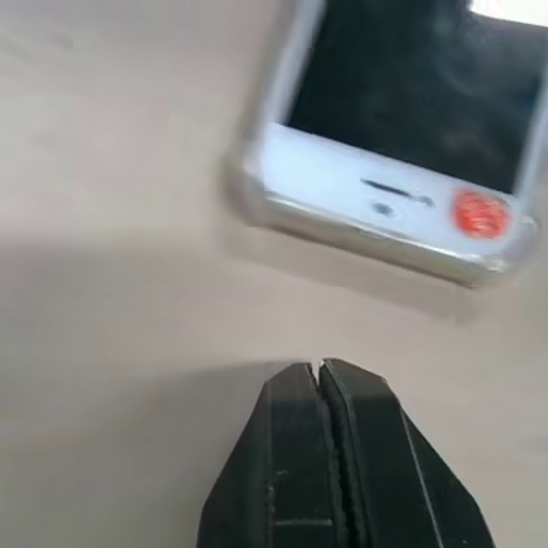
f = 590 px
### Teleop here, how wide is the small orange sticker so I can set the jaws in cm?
1.1

